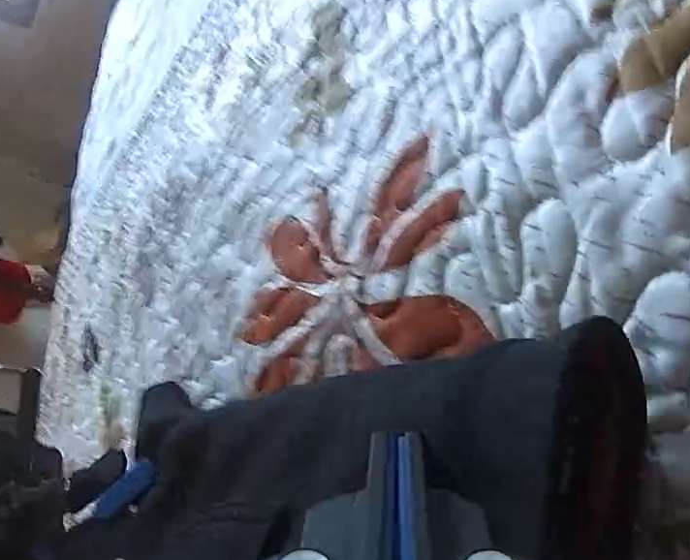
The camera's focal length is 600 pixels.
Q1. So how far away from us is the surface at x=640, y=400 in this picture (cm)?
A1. Depth: 11.0 cm.

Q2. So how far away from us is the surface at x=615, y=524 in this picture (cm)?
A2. Depth: 10.5 cm.

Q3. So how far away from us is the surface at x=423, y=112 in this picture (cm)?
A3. Depth: 19.8 cm.

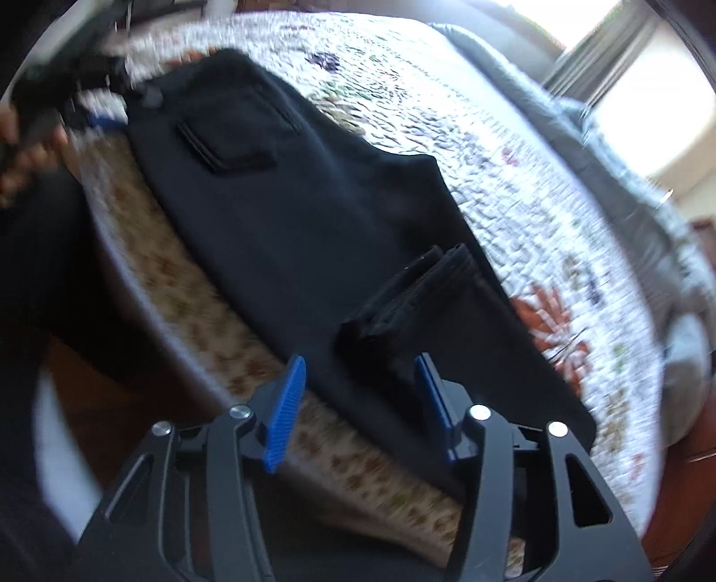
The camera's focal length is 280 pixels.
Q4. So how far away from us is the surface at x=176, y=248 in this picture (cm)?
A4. Depth: 16.5 cm.

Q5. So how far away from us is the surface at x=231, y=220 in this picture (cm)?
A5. Depth: 17.2 cm.

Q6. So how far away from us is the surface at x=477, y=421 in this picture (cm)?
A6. Depth: 7.0 cm.

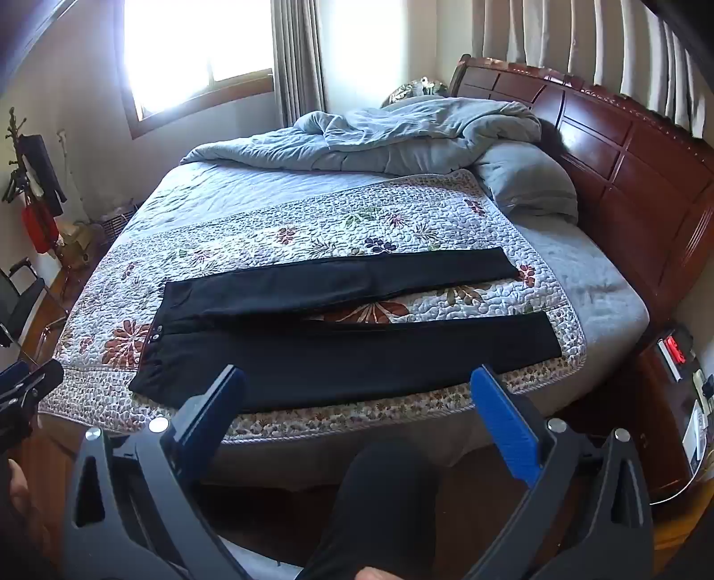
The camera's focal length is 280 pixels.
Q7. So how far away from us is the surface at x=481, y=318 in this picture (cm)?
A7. Depth: 50.7 cm.

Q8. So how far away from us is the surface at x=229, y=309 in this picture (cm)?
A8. Depth: 55.2 cm.

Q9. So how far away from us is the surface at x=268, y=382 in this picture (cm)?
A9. Depth: 43.8 cm.

